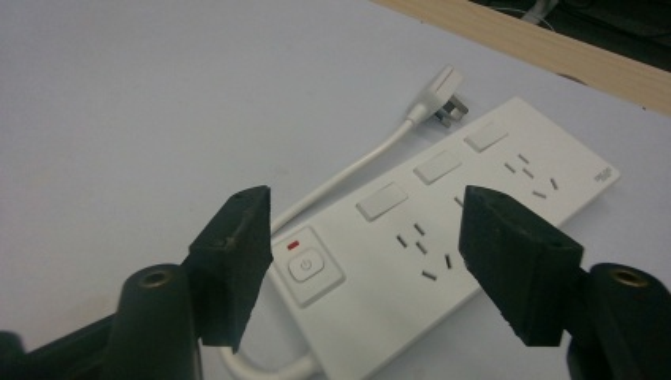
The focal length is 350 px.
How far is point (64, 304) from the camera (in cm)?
20.1
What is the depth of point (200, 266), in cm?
6.9
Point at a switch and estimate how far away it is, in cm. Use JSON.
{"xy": [443, 162], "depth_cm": 21.8}
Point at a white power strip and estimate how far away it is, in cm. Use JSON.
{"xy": [371, 277], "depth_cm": 17.9}
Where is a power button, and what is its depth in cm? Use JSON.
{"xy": [306, 265], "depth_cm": 18.4}
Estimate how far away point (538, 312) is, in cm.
7.1
